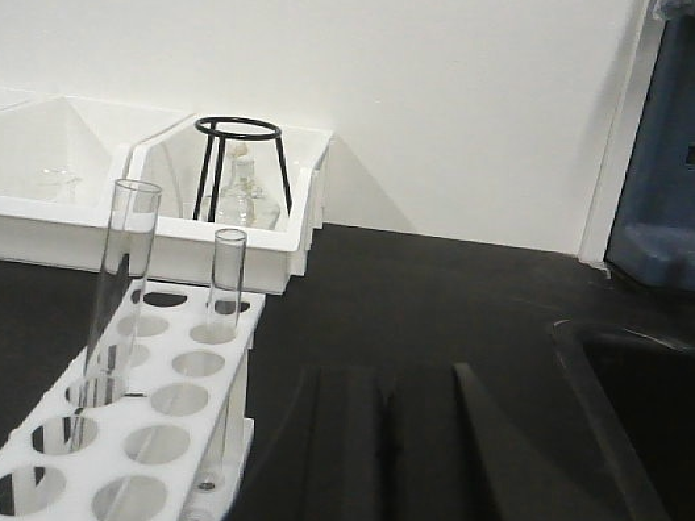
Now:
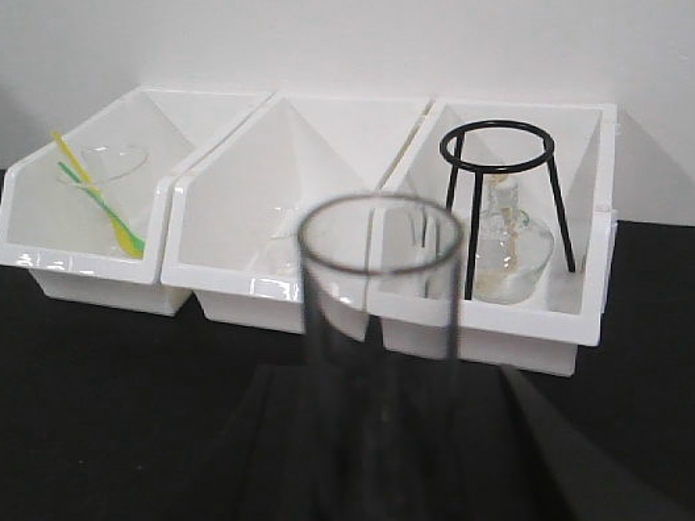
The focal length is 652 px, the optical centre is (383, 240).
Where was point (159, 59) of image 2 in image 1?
out of view
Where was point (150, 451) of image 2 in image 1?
out of view
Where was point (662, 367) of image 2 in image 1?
[348, 294]
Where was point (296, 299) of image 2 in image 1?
[55, 219]
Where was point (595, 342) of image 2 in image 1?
[295, 249]
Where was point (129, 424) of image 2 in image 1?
out of view
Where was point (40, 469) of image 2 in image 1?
out of view
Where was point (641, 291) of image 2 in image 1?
[343, 259]
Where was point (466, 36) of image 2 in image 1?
[225, 65]
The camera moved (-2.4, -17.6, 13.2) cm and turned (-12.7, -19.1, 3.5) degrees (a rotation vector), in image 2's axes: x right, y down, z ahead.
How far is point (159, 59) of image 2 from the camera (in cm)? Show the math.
Same point in image 1: out of view, so can't triangulate
Depth by eye: about 66.2 cm
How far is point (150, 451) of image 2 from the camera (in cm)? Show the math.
Same point in image 1: out of view, so can't triangulate
Depth by eye: about 42.9 cm
